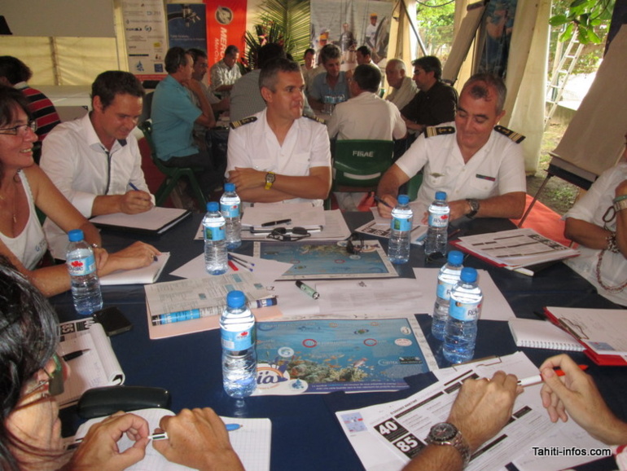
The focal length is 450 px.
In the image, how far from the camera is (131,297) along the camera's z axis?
1.48 metres

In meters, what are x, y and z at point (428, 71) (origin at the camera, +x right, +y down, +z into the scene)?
(1.27, -1.81, 4.98)

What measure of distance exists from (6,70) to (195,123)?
1.87 m

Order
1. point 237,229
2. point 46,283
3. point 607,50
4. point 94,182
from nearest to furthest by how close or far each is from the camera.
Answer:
point 46,283, point 237,229, point 94,182, point 607,50

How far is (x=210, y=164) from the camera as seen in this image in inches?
171

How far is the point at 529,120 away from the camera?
5.66 meters

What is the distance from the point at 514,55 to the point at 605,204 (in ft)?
13.1

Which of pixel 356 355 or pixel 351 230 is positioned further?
pixel 351 230

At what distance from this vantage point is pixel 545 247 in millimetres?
1808

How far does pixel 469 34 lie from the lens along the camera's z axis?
600 cm

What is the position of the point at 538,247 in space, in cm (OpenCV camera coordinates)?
(90, 5, 181)

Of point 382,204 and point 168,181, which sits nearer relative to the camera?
point 382,204

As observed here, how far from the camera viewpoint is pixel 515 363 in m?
1.18

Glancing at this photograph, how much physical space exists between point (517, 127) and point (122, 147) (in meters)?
4.95

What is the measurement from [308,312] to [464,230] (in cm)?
105

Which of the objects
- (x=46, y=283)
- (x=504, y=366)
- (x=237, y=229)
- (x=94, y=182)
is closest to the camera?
(x=504, y=366)

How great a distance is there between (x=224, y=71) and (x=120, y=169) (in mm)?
5332

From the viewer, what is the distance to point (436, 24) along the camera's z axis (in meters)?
9.98

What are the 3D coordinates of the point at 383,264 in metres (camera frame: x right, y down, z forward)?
(0.27, 0.11, 1.72)

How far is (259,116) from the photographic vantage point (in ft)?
8.80

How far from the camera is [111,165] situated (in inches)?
94.3

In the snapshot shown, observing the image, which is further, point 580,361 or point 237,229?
point 237,229

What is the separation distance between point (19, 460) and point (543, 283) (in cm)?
159
